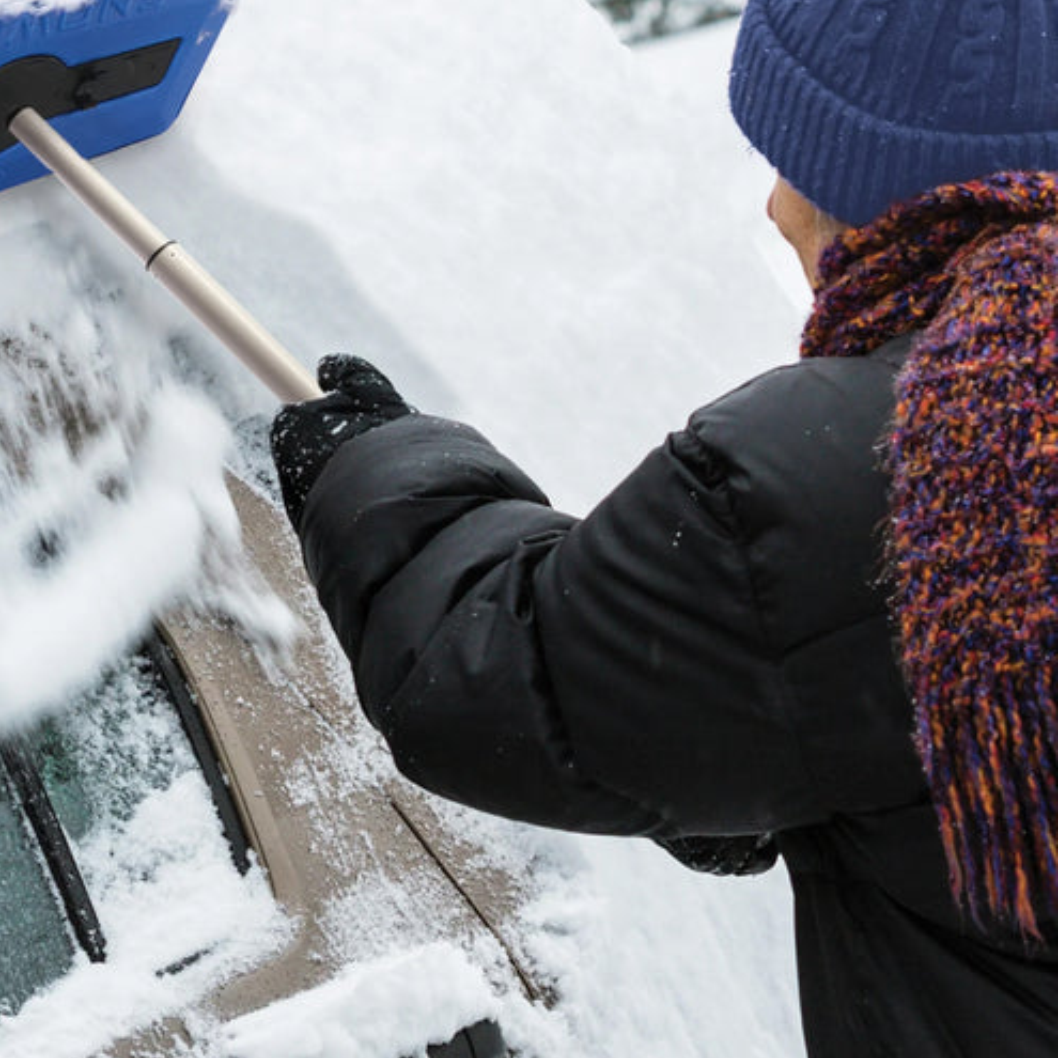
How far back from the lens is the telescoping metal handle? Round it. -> Roughly 7 feet.
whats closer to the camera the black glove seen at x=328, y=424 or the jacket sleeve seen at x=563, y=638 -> The jacket sleeve is closer.
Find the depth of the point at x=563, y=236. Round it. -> Approximately 8 feet.
